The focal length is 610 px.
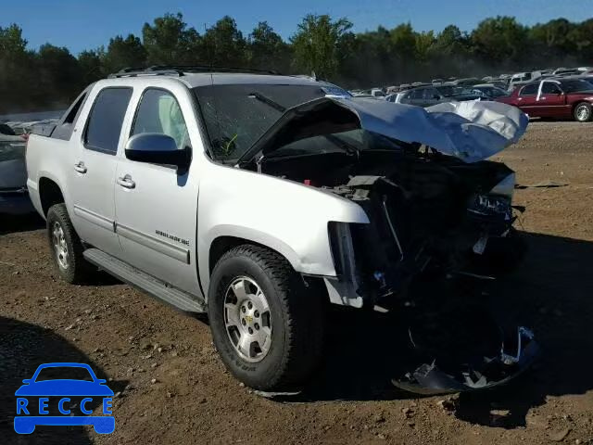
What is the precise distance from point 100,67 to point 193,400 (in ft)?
153

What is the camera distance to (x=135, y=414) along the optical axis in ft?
11.3

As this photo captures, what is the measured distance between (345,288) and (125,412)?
57.3 inches

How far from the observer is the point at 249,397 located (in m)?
3.57

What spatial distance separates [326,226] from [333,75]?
60.3m

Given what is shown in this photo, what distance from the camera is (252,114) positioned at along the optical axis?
4.39m

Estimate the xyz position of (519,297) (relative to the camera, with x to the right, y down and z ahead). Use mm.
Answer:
(1731, 579, 4750)

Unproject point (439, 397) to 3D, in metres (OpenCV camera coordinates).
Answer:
(0.81, 0.99, 3.46)

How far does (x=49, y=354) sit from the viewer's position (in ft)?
14.0

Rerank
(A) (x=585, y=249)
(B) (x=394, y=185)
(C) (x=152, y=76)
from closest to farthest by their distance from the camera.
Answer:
(B) (x=394, y=185) → (C) (x=152, y=76) → (A) (x=585, y=249)

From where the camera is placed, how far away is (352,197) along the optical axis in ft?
11.4

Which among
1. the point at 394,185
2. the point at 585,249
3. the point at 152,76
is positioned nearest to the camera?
the point at 394,185

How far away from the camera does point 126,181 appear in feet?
14.5

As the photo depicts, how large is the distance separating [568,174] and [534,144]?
601 cm

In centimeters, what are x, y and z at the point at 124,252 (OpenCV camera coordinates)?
(-132, 23, 470)

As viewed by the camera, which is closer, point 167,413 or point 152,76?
point 167,413

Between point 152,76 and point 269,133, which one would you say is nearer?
point 269,133

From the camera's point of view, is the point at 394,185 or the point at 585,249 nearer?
the point at 394,185

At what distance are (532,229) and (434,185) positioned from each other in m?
3.12

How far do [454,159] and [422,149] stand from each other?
0.27 meters

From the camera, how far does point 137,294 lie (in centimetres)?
548

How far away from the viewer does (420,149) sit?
4465 mm

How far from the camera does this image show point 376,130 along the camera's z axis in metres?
3.67
